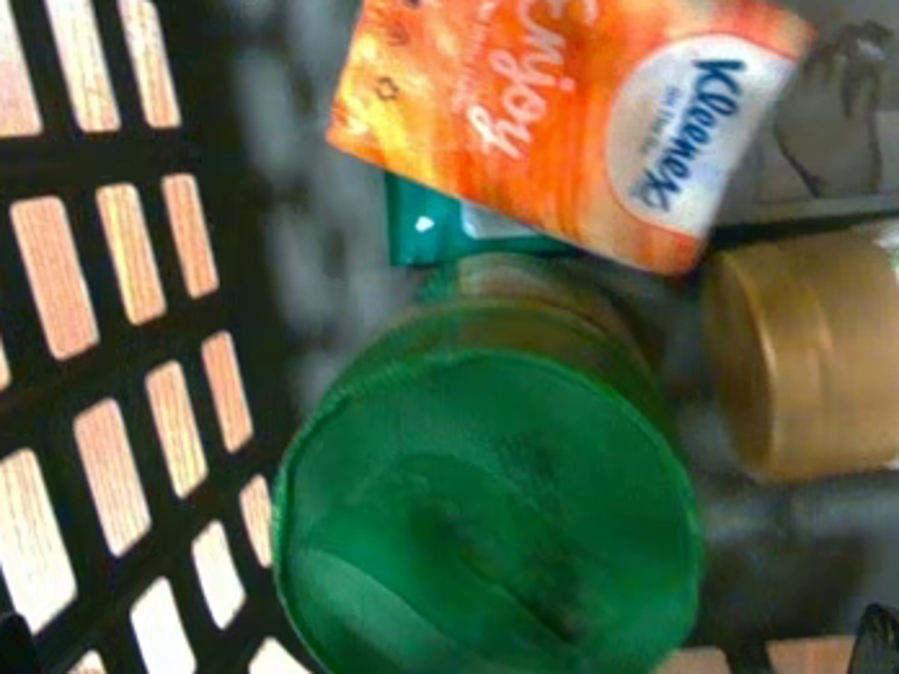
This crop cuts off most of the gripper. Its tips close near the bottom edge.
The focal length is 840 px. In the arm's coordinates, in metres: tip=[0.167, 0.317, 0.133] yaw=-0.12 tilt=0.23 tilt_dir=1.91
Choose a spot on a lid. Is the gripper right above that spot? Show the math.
Lid: pixel (812, 342)
Spot straight below the gripper: (463, 552)
Error right in the picture ≈ 0.056 m
Error up in the picture ≈ 0.025 m
Picture right, in the arm's axes = (cos(yaw), sin(yaw)) = (cos(-0.12), sin(-0.12)) = (0.993, -0.120)
Picture up, in the arm's axes = (-sin(yaw), cos(yaw)) = (0.120, 0.993)
Move = error right × picture right + error up × picture up = 0.056 × (0.993, -0.120) + 0.025 × (0.120, 0.993) = (0.059, 0.018) m
Target = tip + move = (0.167, 0.317) + (0.059, 0.018) = (0.226, 0.335) m
Distance to move = √(0.059² + 0.018²) = 0.062 m
Lined up (within 0.02 m)? 0.062 ≥ 0.02, so no
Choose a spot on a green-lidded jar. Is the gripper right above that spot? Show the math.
Green-lidded jar: pixel (489, 551)
Spot straight below the gripper: (463, 552)
Error right in the picture ≈ 0.004 m
Error up in the picture ≈ 0.000 m
Picture right, in the arm's axes = (cos(yaw), sin(yaw)) = (cos(-0.12), sin(-0.12)) = (0.993, -0.120)
Picture up, in the arm's axes = (-sin(yaw), cos(yaw)) = (0.120, 0.993)
Move = error right × picture right + error up × picture up = 0.004 × (0.993, -0.120) + 0.000 × (0.120, 0.993) = (0.004, 0.000) m
Target = tip + move = (0.167, 0.317) + (0.004, 0.000) = (0.171, 0.317) m
Distance to move = √(0.004² + 0.000²) = 0.004 m
Lined up (within 0.02 m)? 0.004 < 0.02, so yes
